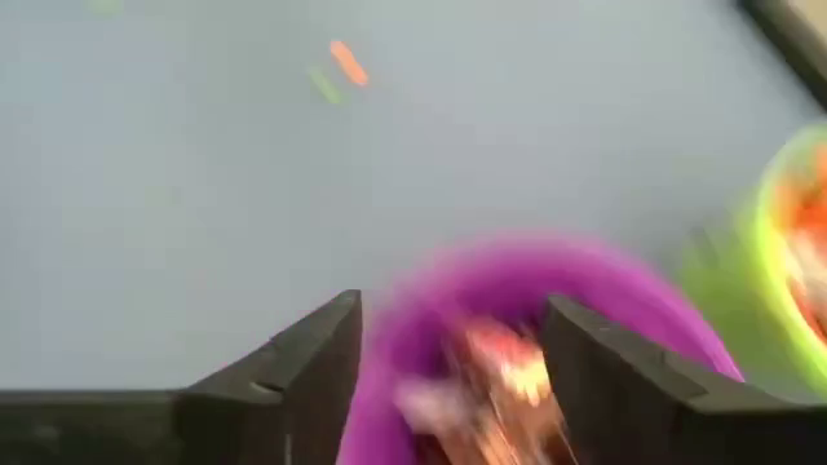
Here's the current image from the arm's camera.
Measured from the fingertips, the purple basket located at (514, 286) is 13.1 cm away.
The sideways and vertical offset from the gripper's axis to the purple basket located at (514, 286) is 4.4 cm to the right and 5.2 cm down.
